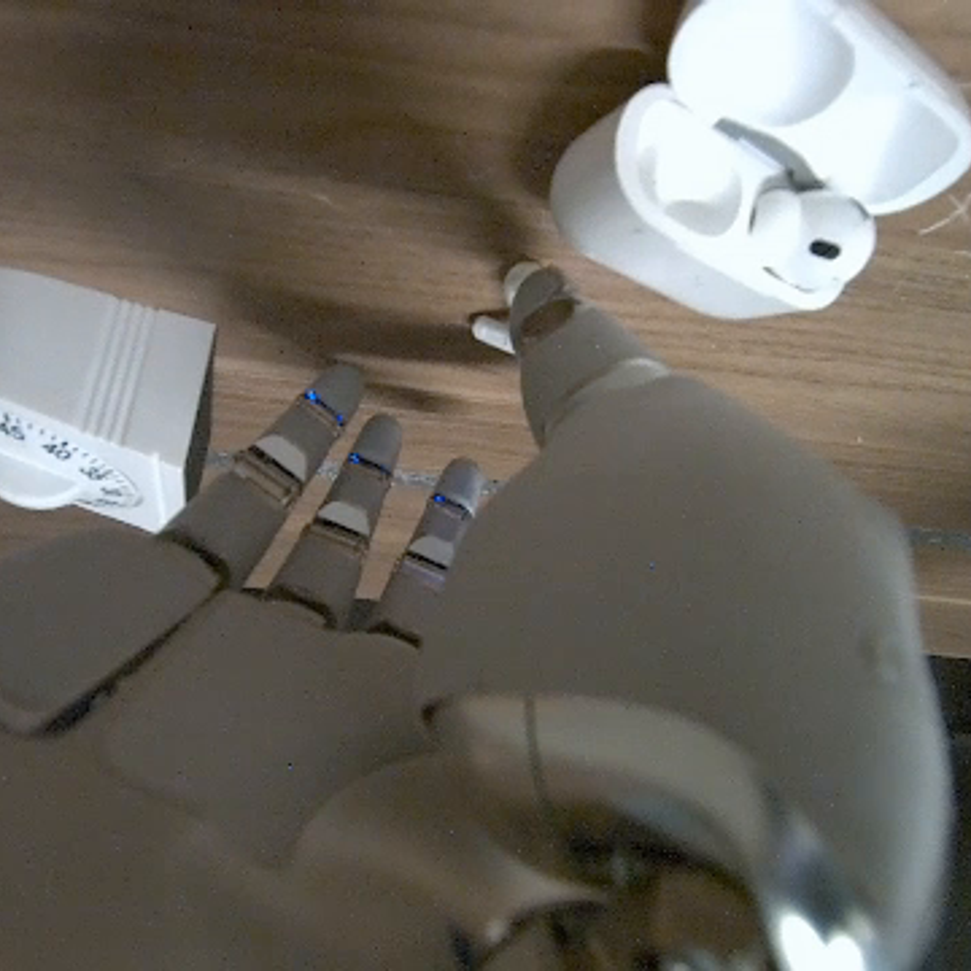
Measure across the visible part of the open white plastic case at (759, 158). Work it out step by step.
Actual size ≈ 4.7 cm
Opposite edges: (668, 80), (870, 254)
Size in the image = √((870 − 668)² + (254 − 80)²) = 267 px
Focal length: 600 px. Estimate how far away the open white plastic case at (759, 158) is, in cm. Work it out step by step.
Depth = focal length × actual size ÷ size in the image = 600 × 4.7 ÷ 267 = 10.6 cm
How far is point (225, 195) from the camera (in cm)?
14.0
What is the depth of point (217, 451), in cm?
27.0
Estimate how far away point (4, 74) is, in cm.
11.8
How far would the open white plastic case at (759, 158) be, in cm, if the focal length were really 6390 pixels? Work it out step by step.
Depth = focal length × actual size ÷ size in the image = 6390 × 4.7 ÷ 267 = 112.5 cm
